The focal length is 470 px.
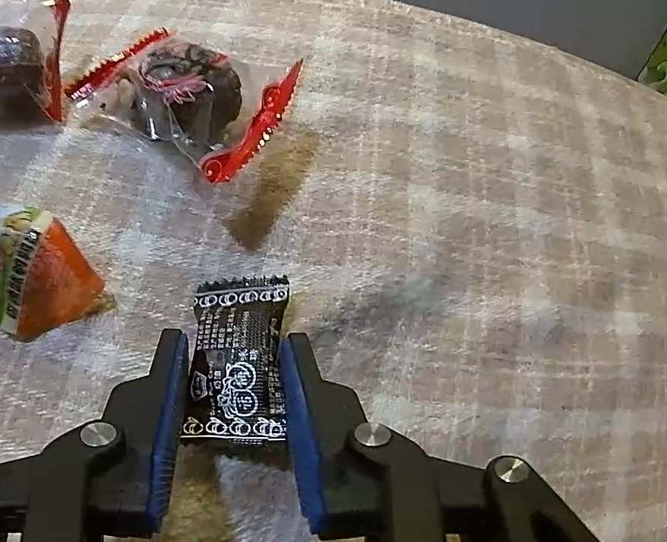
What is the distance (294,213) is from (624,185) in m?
0.163

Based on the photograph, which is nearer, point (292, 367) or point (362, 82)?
point (292, 367)

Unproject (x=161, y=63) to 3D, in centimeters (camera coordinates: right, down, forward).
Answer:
(-5.7, -7.2, 14.1)

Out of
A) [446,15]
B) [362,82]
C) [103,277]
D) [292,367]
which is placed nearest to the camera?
[292,367]

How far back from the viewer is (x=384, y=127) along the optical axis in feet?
0.588

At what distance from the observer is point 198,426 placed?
0.357 feet

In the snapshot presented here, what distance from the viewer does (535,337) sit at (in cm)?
15.3

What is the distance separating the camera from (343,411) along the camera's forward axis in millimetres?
94

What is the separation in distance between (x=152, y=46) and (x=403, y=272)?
5.12 inches

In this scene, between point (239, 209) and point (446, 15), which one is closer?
point (239, 209)

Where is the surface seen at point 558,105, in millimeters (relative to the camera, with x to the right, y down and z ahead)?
(119, -78, 208)

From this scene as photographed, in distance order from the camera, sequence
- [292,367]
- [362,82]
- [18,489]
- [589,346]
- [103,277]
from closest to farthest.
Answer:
[18,489] < [292,367] < [103,277] < [589,346] < [362,82]

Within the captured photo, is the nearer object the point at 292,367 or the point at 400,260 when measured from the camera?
the point at 292,367

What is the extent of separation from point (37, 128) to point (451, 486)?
0.185m

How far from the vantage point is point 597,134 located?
0.205 metres

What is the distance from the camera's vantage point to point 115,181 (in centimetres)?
15.0

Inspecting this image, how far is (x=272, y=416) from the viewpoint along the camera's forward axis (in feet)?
0.369

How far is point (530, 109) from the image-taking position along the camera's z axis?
202 millimetres

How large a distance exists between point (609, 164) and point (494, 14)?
532 millimetres

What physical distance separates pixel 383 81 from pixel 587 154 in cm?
10.6

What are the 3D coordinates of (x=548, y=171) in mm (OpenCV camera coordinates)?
(96, -40, 186)

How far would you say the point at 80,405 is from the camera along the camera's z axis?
11.7cm

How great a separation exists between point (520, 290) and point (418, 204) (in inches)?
1.92
